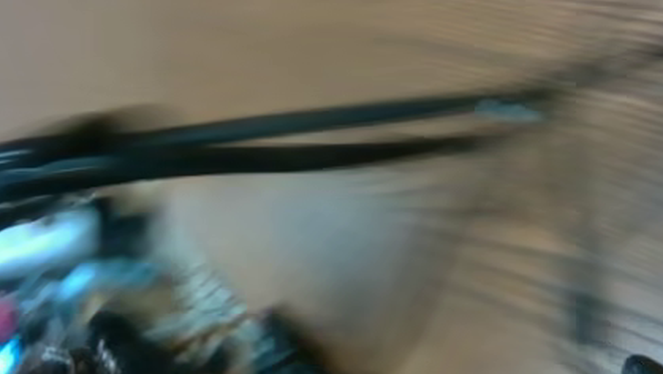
Compute the depth of the spot at (277, 306) in camera coordinates. (in mm) Roughly is fine. Spell it out.
=> Five hundred thirty-two millimetres.
At what distance from the camera does the spot at (583, 43) appear? (in mm) Roughly is fine. Spell it out.
=> Two hundred forty-five millimetres.
Farther one, the spot at (535, 146) or the spot at (253, 29)?
=> The spot at (253, 29).
Check if the spot at (611, 265) is closer to camera than the spot at (522, 168).
=> Yes.
How far is it from the spot at (326, 186) over to the spot at (522, 168)? (in mm) Roughly is fine. Spell it out.
=> One hundred ninety-three millimetres.
